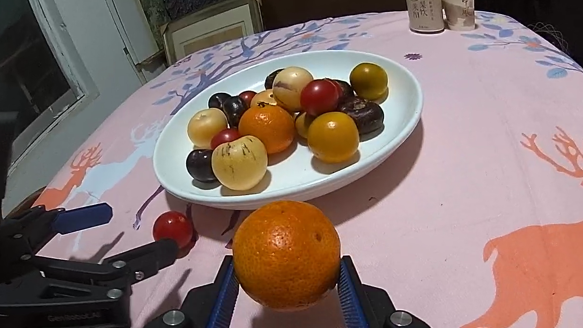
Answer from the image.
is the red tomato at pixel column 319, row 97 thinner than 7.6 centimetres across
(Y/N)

Y

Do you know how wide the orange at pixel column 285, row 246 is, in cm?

About 4.2 centimetres

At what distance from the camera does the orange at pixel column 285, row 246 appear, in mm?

About 103 millimetres

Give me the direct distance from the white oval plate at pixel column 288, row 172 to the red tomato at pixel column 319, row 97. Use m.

About 0.062 metres

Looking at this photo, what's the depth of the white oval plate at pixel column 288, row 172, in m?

About 0.226 metres

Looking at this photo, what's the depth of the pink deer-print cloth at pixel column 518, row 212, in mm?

About 146 millimetres

